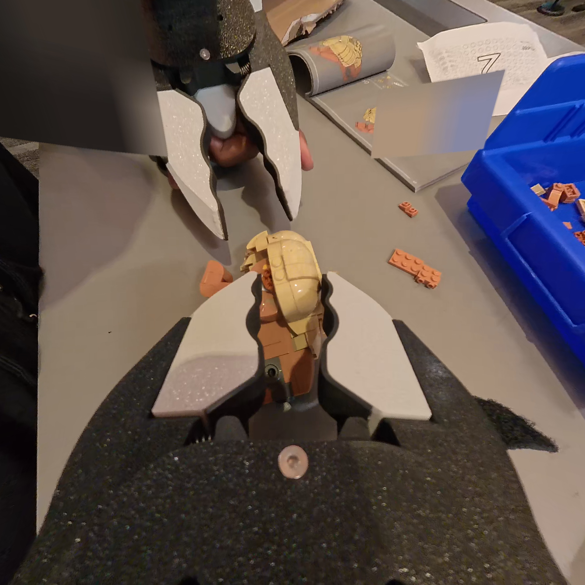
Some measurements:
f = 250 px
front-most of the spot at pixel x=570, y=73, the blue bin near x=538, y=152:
the spot at pixel x=570, y=73
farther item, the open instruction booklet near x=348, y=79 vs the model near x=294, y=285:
the open instruction booklet
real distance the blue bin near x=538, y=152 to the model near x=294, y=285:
23.1 cm
